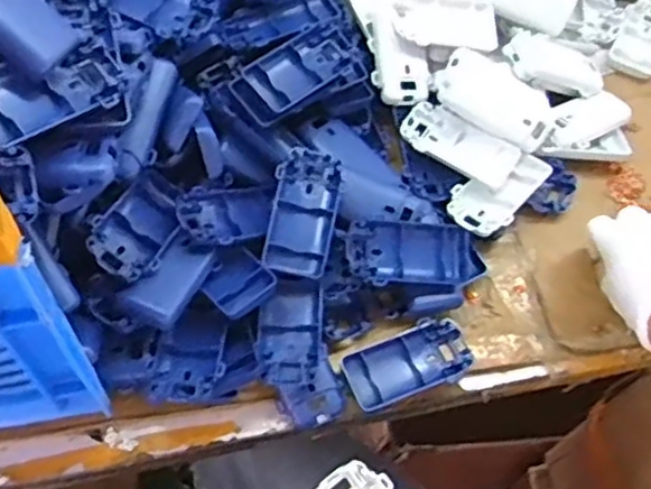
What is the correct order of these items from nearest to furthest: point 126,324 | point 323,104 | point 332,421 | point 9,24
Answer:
point 9,24, point 126,324, point 332,421, point 323,104

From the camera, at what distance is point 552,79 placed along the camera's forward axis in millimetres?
656

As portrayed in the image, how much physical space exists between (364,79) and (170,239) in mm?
216

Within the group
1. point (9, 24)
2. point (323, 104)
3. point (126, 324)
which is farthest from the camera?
point (323, 104)

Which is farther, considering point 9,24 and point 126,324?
point 126,324

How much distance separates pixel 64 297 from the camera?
18.34 inches

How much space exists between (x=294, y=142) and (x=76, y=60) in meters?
0.203

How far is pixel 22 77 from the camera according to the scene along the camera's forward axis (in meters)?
0.431

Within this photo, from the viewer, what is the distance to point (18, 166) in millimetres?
395

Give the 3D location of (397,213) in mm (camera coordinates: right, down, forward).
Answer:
(53, -23, 575)

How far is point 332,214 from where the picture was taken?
1.845 feet

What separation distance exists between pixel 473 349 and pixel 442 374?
0.116ft

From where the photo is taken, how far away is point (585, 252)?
62.8 centimetres

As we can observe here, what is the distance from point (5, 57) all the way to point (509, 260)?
0.399 meters

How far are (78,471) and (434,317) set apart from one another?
0.277 metres

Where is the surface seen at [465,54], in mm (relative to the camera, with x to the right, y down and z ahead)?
(115, -156, 637)

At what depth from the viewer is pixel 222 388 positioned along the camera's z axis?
506 millimetres

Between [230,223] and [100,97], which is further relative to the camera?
[230,223]

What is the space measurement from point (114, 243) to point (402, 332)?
0.726ft

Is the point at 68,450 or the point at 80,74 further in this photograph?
the point at 68,450

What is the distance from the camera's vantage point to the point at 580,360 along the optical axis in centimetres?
58.8

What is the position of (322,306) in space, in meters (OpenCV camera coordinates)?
(-0.002, 0.045, 0.552)

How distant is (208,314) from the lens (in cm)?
53.7
